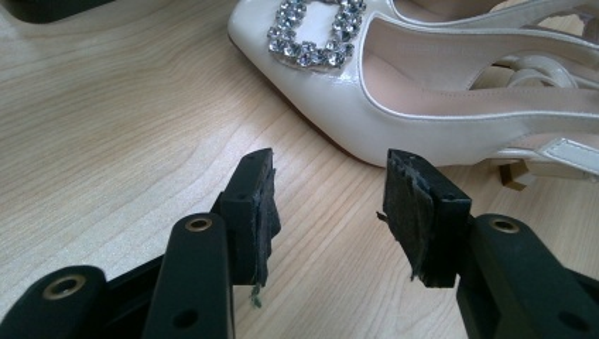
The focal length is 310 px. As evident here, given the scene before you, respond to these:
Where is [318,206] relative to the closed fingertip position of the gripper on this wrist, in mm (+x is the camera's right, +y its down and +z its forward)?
(0, 17, 45)

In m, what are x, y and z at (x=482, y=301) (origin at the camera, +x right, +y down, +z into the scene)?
(0.041, 0.030, 0.069)

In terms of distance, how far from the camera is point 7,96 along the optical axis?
0.434 feet

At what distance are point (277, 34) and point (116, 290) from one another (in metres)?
0.12

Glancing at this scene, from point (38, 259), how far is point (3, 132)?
0.187 feet

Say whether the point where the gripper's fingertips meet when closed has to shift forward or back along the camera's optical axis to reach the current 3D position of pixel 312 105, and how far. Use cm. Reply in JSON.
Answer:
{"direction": "forward", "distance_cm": 4.5}

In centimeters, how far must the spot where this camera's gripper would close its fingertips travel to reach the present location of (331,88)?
5.5

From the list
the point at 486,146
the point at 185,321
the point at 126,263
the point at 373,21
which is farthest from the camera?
the point at 373,21

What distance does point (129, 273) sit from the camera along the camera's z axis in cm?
6.8

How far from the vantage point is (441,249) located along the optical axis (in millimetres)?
77

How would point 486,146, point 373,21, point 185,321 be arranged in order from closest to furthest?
1. point 185,321
2. point 486,146
3. point 373,21

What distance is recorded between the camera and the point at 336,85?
146 millimetres

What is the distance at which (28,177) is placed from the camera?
0.12m

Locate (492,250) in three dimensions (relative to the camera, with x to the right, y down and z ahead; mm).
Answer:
(39, 17, 62)

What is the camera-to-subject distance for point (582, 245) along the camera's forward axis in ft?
0.68

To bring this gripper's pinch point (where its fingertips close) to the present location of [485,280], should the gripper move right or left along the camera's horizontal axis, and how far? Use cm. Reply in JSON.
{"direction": "right", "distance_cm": 2.9}

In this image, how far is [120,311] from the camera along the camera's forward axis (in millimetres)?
62

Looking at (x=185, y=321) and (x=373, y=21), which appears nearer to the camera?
(x=185, y=321)

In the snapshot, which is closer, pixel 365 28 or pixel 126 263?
pixel 126 263

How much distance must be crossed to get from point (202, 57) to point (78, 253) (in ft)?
0.38

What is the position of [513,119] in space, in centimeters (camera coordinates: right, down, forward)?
(9.4, -2.2, 13.3)

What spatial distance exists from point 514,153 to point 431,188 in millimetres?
97

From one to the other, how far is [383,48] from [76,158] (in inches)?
6.81

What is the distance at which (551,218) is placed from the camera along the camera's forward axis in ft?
0.68

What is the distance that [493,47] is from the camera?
161 mm

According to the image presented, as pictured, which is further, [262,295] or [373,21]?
[373,21]

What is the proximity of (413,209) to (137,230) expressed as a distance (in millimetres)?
108
